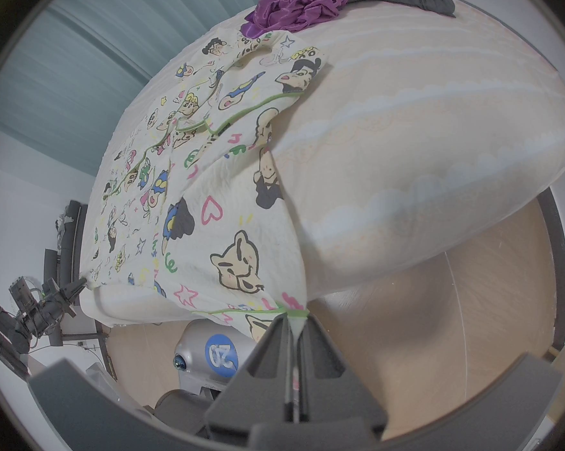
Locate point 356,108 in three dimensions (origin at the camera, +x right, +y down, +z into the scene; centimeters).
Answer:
(5.6, -9.0, 10.6)

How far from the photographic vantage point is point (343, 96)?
113 millimetres

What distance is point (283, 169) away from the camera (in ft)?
0.376

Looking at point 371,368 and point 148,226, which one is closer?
point 148,226

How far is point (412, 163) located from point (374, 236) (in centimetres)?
5.4

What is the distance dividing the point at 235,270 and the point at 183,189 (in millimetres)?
85

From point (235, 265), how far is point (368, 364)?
0.542 meters

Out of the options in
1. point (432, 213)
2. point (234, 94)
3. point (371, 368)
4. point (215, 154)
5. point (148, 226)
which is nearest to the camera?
point (432, 213)

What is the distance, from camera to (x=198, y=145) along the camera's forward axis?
0.519 ft

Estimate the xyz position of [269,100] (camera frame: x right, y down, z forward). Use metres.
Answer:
(-0.012, -0.102, 0.117)

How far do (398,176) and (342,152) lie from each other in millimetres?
40

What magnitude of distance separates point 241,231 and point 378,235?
0.286 feet

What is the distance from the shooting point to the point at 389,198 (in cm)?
8.9

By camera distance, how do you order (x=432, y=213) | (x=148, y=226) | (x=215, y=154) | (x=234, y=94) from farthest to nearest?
1. (x=148, y=226)
2. (x=234, y=94)
3. (x=215, y=154)
4. (x=432, y=213)

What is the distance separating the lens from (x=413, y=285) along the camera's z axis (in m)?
0.387

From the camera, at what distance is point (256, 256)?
10.0cm

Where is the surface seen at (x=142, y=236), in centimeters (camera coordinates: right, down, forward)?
(-17.5, 1.3, 17.1)

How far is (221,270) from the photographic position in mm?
109

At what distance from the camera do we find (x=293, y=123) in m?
0.122

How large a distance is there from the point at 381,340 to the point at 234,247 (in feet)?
1.715

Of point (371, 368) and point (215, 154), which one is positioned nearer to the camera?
point (215, 154)

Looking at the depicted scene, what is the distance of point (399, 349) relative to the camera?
0.342 m
